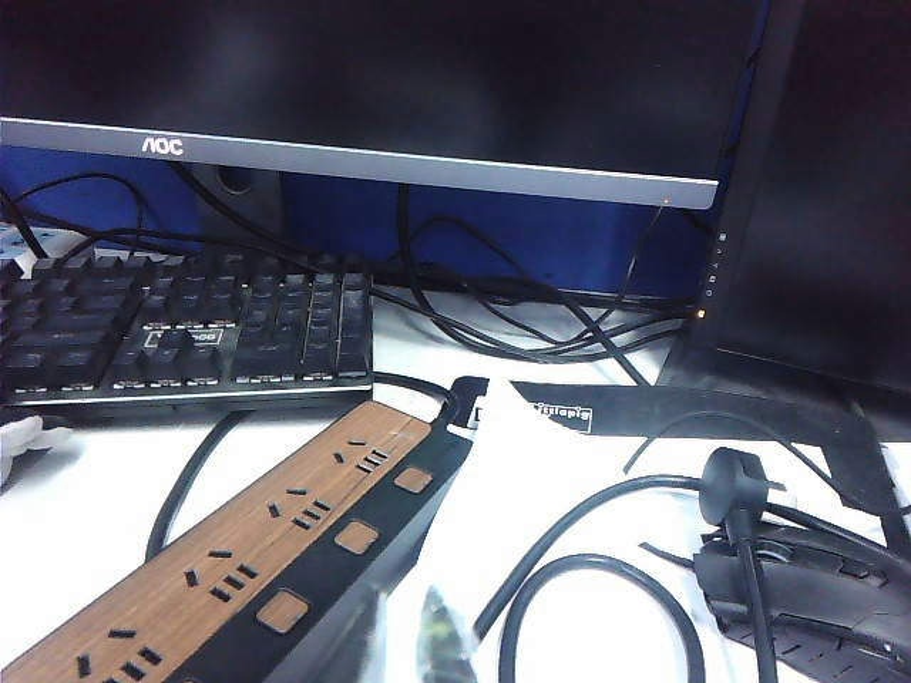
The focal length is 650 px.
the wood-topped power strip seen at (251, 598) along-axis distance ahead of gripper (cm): 8.7
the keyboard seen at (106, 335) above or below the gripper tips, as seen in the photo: above
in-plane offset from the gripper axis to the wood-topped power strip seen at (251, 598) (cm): left 6.9, down 11.9
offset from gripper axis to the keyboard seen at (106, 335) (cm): left 20.0, down 11.0
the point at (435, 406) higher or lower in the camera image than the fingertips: higher
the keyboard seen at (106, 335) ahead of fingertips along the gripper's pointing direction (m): 0.251
